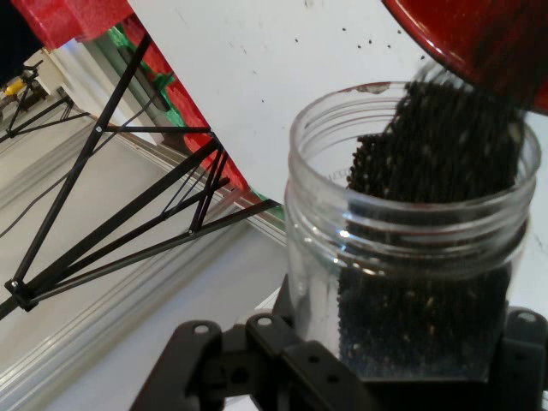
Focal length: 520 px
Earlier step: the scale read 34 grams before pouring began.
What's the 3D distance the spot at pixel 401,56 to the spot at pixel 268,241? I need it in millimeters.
768 mm
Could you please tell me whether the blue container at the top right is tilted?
The container at the top right is tilted, but it is red rather than blue.
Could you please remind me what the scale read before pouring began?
34 grams
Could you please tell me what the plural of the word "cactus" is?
Cacti or cactuses
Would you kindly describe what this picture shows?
Dark granules are being poured from a tilted container into a clear, open jar held by a black gripper, with a black tripod-like stand in the background.
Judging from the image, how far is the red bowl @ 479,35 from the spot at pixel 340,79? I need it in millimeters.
202 mm
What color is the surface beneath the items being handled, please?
The surface is white, with a few dark specks scattered on it.
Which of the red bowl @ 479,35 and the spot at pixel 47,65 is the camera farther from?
The spot at pixel 47,65
